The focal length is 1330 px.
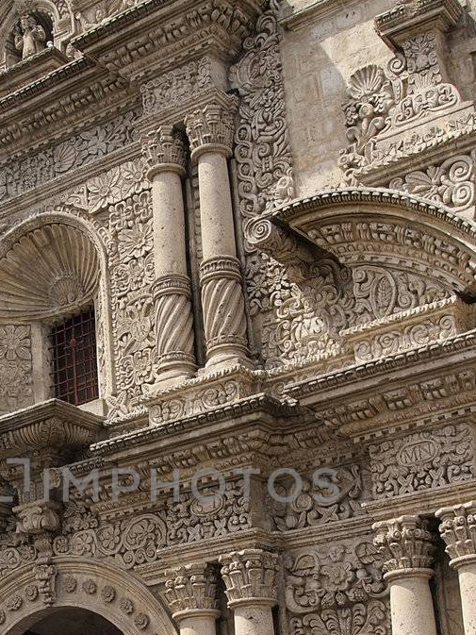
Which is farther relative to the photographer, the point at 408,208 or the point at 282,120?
the point at 282,120

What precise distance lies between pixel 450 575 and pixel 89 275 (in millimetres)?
5039

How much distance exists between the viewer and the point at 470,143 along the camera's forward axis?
9.96 m

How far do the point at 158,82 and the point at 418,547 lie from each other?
16.5 ft

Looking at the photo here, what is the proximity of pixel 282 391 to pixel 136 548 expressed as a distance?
5.77 ft

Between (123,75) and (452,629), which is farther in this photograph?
(123,75)

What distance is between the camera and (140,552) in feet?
35.0

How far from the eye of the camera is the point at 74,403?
12642 mm

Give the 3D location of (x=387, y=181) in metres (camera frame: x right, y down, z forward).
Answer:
(1.12, -1.01, 10.44)

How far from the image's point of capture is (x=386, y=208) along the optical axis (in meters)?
9.79

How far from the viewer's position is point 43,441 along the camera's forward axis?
11.0 m

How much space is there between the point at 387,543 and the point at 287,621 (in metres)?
1.07

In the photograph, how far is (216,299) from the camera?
1091cm

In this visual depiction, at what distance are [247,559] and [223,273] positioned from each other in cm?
246

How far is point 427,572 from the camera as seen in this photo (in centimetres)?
915

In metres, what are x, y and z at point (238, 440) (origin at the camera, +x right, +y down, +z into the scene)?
(0.01, 0.91, 9.97)

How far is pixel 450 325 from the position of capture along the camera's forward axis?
9.51 metres

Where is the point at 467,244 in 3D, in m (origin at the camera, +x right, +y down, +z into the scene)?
(1.54, -0.47, 9.31)

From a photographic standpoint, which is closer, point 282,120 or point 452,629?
point 452,629

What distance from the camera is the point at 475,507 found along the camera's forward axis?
9.00 metres

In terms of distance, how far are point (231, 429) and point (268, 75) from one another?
338 cm
